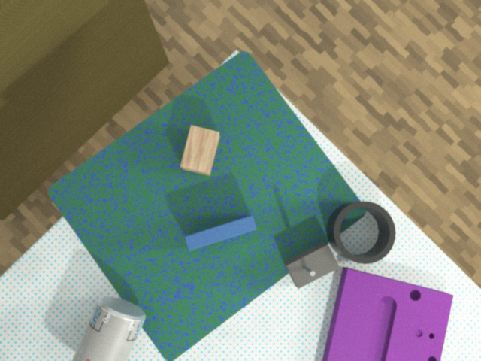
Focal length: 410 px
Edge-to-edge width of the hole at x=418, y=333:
1.2 cm
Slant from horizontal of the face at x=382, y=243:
90°
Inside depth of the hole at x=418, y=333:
0.3 cm
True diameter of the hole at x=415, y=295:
1.8 cm
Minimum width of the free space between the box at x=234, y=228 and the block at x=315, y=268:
7.2 cm
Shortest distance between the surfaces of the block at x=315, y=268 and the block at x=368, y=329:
1.5 cm
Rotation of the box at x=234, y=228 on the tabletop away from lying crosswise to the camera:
17°
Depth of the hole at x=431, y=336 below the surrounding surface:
1.0 cm
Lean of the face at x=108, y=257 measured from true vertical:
90°
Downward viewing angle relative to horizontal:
85°
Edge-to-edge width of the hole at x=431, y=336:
0.9 cm
